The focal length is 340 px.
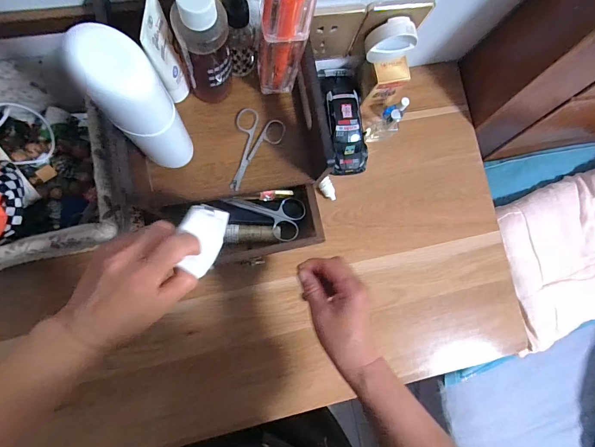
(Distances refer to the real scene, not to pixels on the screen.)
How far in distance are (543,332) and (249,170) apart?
26.02 inches

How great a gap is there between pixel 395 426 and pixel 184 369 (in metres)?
0.300

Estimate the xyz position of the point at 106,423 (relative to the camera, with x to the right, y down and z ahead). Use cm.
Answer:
(-25.5, 26.6, 44.6)

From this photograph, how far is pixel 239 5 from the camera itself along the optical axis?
0.277 metres

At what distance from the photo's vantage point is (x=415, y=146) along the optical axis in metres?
0.560

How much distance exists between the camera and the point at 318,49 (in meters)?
0.438

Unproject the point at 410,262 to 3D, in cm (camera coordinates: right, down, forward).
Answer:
(17.6, 6.1, 53.3)

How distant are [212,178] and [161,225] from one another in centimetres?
8.5

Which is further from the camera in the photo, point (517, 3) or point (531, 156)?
point (531, 156)

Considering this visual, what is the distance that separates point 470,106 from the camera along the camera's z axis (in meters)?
0.571

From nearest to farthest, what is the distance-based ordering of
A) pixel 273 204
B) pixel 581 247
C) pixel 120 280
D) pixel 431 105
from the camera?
pixel 120 280 < pixel 273 204 < pixel 431 105 < pixel 581 247

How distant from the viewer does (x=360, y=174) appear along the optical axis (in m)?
0.532

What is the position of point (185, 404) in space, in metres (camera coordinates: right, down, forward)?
(-0.155, 0.250, 0.464)

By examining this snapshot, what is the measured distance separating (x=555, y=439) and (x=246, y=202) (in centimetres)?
101.7

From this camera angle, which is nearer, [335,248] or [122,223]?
[122,223]

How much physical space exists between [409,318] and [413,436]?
0.816ft

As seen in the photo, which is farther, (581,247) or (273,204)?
(581,247)

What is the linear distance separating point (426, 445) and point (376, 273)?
10.05 inches

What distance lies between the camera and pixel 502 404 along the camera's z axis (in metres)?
0.810

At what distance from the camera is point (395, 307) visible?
518 millimetres

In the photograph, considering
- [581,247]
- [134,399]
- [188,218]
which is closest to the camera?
[188,218]

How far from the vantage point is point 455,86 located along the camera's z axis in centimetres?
58.3

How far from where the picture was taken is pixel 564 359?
34.14 inches
